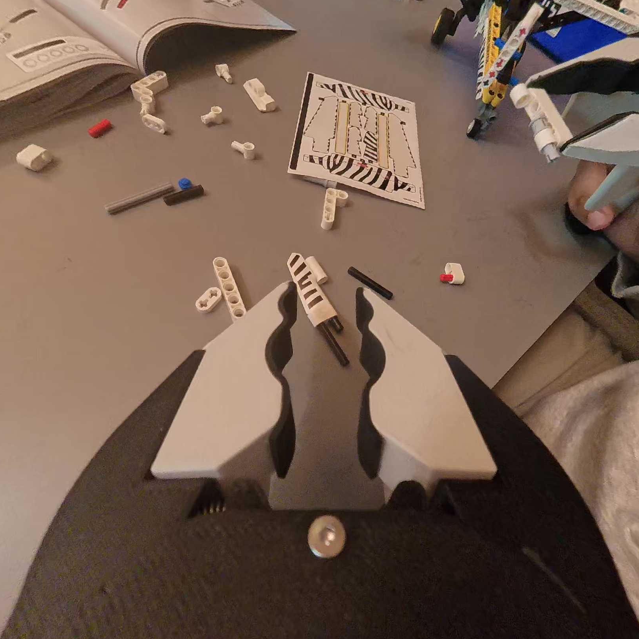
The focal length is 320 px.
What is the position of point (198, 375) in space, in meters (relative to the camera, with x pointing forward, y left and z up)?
(0.087, 0.032, -0.015)

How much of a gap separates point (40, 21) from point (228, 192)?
163 mm

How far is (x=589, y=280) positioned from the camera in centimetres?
24.2

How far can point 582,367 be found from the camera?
0.797 feet

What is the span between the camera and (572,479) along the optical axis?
6.85 inches

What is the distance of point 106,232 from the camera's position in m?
0.180

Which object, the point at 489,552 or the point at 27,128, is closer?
the point at 489,552

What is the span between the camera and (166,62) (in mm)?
257

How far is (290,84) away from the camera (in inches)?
10.93

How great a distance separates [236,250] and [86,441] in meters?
0.117

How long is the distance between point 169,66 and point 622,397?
40.0 cm

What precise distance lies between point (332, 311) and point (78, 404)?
123mm

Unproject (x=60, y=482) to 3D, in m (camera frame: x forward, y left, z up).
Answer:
(0.128, 0.100, -0.063)

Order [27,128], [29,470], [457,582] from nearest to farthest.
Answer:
[457,582] → [29,470] → [27,128]

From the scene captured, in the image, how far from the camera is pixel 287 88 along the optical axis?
0.275 m

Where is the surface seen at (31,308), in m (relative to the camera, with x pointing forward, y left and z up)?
(0.155, 0.134, 0.006)

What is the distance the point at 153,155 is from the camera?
0.212 metres

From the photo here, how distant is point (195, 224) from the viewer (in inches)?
7.64

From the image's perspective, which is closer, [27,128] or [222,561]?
[222,561]

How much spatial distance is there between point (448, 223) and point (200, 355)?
214 millimetres

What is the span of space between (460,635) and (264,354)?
0.070 m

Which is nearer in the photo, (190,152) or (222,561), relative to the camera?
(222,561)

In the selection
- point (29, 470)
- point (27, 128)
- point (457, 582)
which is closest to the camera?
point (457, 582)
